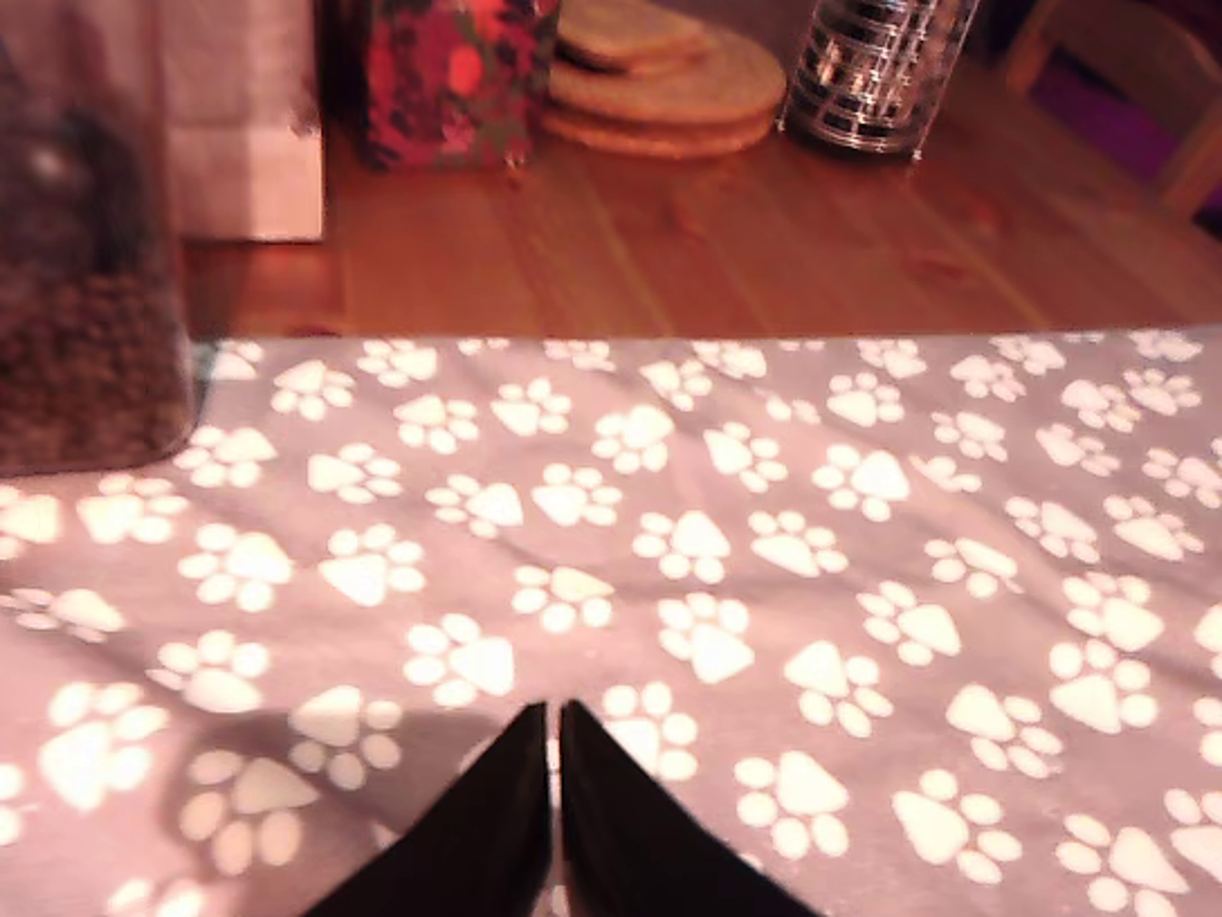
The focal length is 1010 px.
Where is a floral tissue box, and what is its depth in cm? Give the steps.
Pixel: (461, 34)
Endpoints: (362, 65), (549, 65)
Size in pixels = 549 - 362 = 187 px
Physical size ~ 9.6 cm
Depth = focal length * physical size / size in pixels = 1010 * 9.6 / 187 = 51.9 cm
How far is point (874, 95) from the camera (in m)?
0.584
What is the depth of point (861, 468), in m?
0.383
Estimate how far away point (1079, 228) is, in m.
0.575
